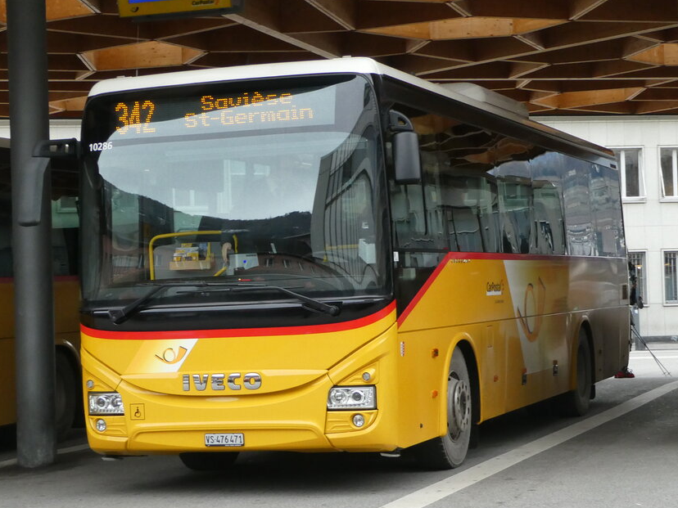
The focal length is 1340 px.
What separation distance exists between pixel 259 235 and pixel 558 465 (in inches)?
145

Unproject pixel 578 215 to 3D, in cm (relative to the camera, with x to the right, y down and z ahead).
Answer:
(293, -47, 1652)

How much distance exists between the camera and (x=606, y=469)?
1126 cm

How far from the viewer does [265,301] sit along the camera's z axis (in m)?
9.80

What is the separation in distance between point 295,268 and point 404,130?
1.40m

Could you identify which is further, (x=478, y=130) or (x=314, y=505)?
(x=478, y=130)

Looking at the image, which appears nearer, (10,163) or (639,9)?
(10,163)

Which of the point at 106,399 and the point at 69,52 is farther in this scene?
the point at 69,52

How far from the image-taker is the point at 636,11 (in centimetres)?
1868

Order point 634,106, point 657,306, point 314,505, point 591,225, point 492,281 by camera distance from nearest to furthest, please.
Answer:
point 314,505 → point 492,281 → point 591,225 → point 634,106 → point 657,306

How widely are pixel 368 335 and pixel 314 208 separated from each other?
3.31 ft

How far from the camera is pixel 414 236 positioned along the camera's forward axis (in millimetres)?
10516

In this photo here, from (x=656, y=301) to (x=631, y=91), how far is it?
22.6 metres

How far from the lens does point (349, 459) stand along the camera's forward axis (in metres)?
12.6

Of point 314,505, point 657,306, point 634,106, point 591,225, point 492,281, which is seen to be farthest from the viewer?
point 657,306

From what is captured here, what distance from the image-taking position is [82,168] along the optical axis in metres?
10.4

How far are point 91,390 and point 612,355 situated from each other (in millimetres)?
9929

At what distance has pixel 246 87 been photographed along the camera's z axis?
399 inches

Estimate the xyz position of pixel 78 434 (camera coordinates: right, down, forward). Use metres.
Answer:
(-3.23, 2.24, 16.37)

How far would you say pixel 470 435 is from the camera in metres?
11.9

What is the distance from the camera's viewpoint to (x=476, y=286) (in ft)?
39.7

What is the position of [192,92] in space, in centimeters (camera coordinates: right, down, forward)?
(-112, -123, 1019)

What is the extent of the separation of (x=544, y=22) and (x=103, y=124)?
392 inches
